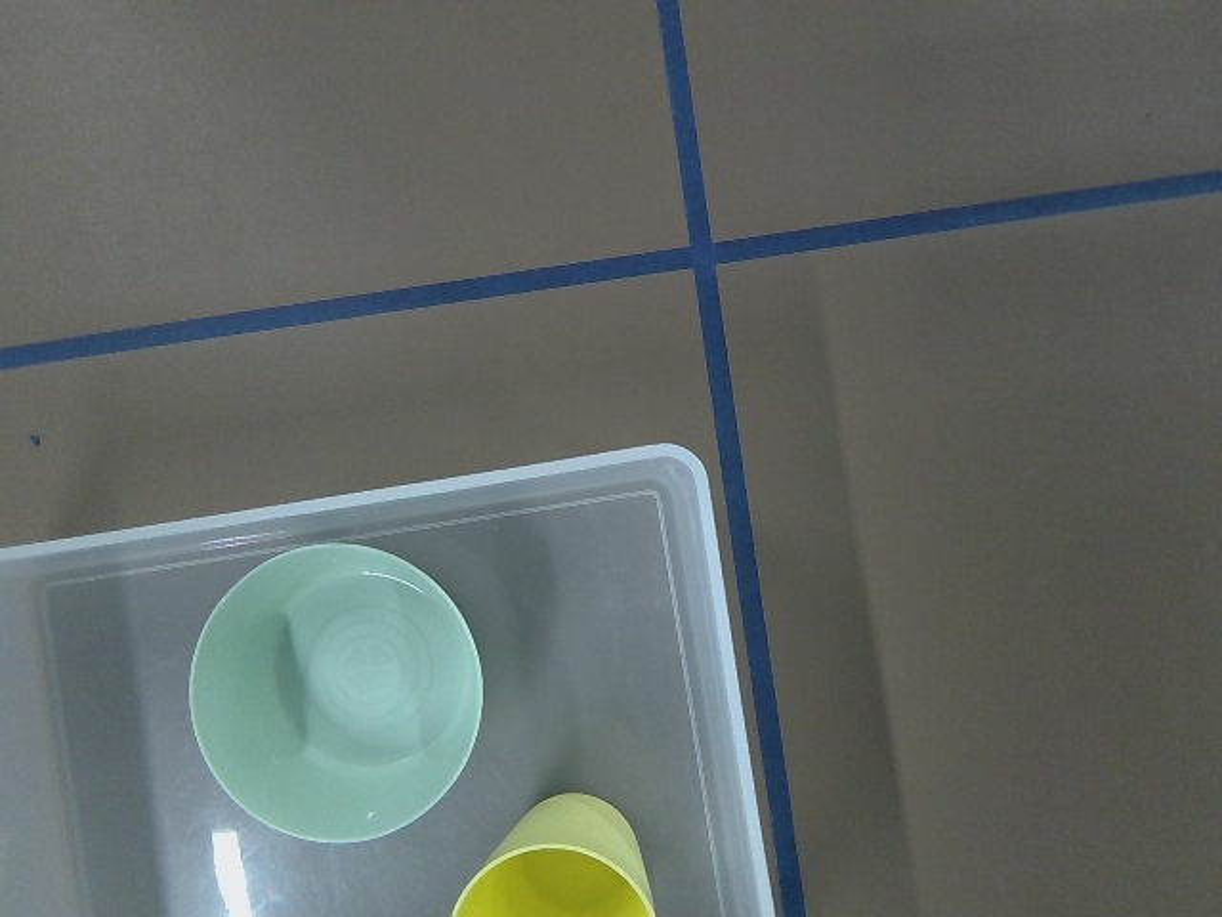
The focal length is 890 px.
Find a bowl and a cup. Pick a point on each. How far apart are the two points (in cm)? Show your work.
Bowl: pixel (335, 690), depth ~ 39.8 cm
Cup: pixel (560, 872), depth ~ 38.4 cm
Offset in the image plane ~ 12.6 cm
Depth offset = 39.8 - 38.4 = 1.4 cm
Straight-line distance = sqrt(offset in the image plane**2 + depth offset**2) = sqrt(12.6**2 + 1.4**2) = 12.7 cm
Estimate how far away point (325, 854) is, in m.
0.40
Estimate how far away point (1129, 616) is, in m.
0.39
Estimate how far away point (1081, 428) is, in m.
0.39
